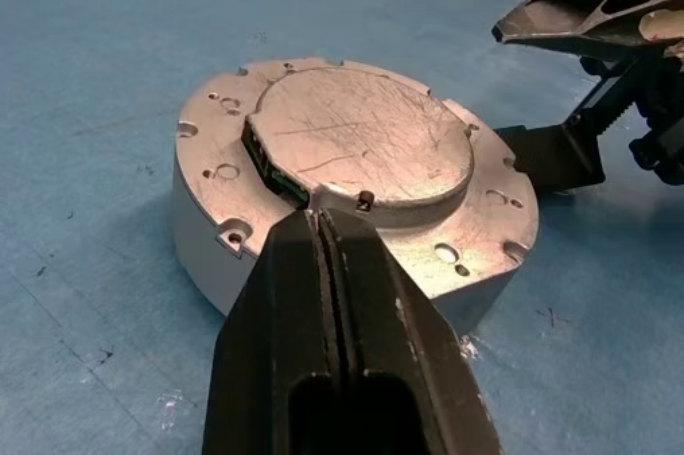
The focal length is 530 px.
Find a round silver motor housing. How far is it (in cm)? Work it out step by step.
Pixel: (352, 137)
Opposite edges: (174, 177), (536, 208)
Span in pixels = sqrt((536 - 174)^2 + (208 - 177)^2) = 363 px
Physical span ≈ 9.0 cm
Depth = focal length * physical span / span in pixels = 530 * 9.0 / 363 = 13.1 cm
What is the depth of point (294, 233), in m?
0.089
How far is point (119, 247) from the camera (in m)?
0.141
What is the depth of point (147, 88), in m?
0.206
